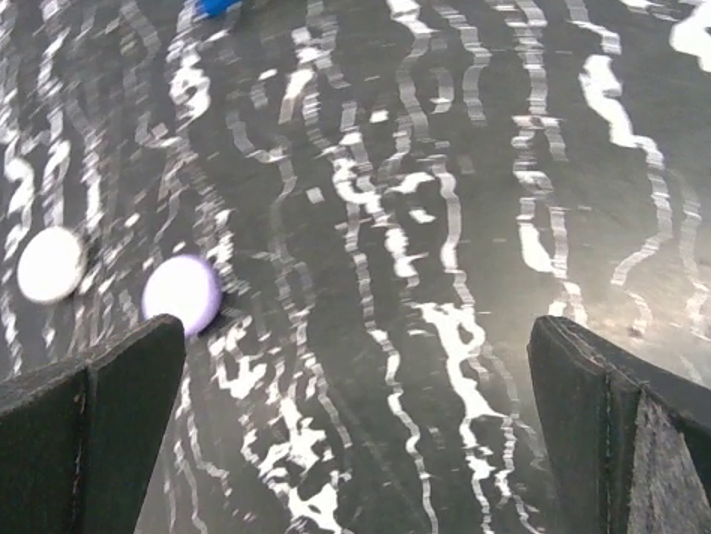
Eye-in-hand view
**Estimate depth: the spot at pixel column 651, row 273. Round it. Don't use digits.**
Twenty-six centimetres.

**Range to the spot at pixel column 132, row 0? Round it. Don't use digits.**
Forty-six centimetres.

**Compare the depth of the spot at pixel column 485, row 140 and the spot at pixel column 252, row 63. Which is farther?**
The spot at pixel column 252, row 63.

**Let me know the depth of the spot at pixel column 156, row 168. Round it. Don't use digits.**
Forty-one centimetres.

